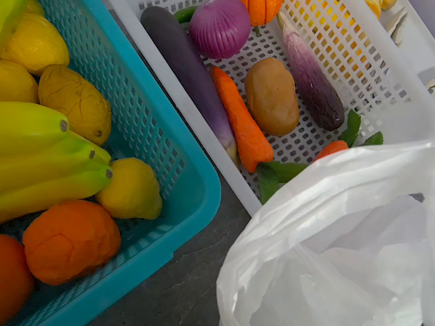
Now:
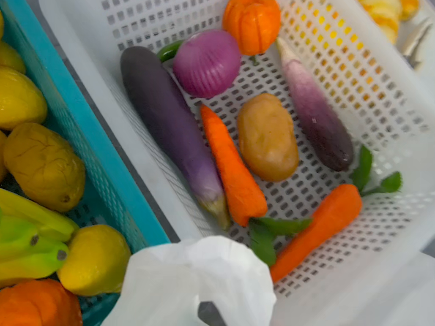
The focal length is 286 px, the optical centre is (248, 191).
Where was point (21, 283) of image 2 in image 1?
[69, 201]
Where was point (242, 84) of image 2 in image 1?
[247, 52]
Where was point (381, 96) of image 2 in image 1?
[368, 66]
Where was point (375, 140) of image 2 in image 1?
[361, 106]
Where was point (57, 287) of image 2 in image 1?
[99, 208]
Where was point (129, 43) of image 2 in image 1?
[148, 3]
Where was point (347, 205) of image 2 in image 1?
hidden
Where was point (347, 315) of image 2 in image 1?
[346, 227]
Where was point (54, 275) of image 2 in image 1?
[95, 197]
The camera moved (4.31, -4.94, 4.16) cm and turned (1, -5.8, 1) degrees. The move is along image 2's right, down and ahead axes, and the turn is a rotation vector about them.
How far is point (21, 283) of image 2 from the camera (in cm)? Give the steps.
In image 1: (69, 201)
Lens distortion: small, but non-square pixels can throw off triangulation
Estimated depth ≈ 21.7 cm
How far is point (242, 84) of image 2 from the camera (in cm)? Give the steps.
In image 1: (247, 52)
Lens distortion: small, but non-square pixels can throw off triangulation
Estimated depth ≈ 35.3 cm
